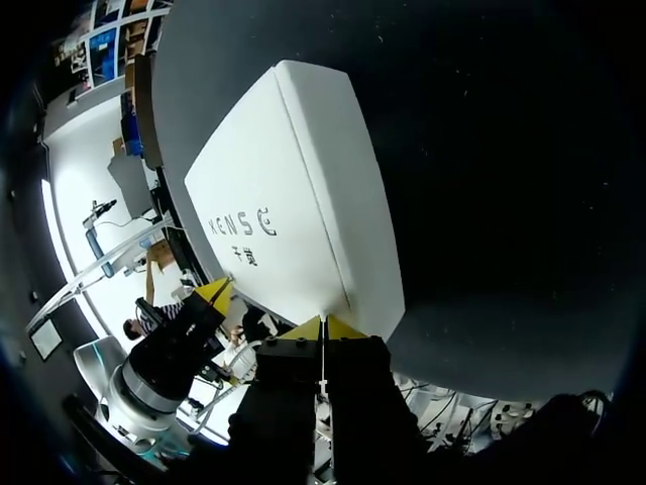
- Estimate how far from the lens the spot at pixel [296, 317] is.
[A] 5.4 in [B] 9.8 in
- A
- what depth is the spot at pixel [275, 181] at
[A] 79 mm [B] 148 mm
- A
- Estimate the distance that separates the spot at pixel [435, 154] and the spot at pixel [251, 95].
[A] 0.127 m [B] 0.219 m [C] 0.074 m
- C
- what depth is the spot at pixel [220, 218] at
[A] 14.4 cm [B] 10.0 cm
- A
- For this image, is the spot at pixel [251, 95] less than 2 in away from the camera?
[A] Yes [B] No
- B
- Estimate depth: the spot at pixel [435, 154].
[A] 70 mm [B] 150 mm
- A
